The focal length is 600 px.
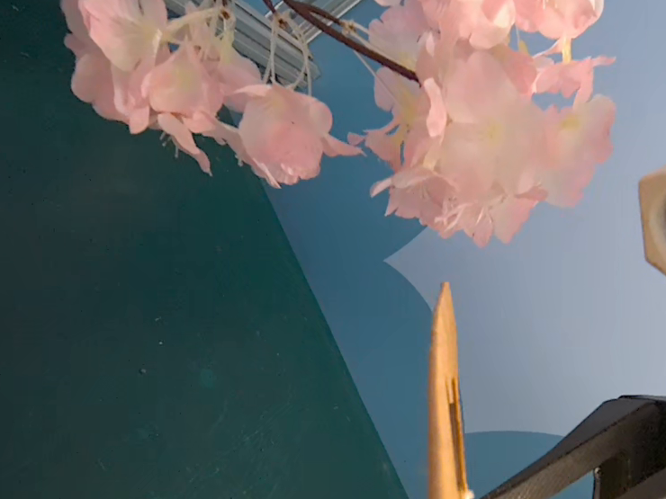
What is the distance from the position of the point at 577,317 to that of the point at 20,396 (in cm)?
50.6

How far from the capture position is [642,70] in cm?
60.0

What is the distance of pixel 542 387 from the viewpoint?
629 mm

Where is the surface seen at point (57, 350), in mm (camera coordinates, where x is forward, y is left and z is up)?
(377, 156, -59)

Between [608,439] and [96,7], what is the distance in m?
0.206

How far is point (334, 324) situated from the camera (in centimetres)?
70.5

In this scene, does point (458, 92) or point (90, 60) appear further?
point (90, 60)

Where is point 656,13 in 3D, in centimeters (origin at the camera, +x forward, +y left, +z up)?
(59.7, -31.6, 21.1)

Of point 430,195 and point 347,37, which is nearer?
point 430,195

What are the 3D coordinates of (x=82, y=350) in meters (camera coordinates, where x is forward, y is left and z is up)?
(0.392, 0.148, -0.061)

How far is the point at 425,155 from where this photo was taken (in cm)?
20.3

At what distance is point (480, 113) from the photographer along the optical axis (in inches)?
7.68

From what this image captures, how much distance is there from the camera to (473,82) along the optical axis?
0.194 metres

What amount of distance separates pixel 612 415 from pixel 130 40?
0.638 ft

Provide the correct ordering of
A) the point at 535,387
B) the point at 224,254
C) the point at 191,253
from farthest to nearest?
the point at 535,387, the point at 224,254, the point at 191,253

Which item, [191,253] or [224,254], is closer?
[191,253]

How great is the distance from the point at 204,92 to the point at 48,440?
0.211 m

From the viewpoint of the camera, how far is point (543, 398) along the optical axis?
0.628 meters

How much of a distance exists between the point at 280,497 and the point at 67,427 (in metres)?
0.175

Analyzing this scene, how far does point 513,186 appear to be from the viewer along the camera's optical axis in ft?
0.644

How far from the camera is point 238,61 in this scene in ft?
0.846

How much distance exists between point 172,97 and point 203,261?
318mm

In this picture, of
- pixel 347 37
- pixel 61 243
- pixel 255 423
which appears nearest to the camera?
pixel 347 37
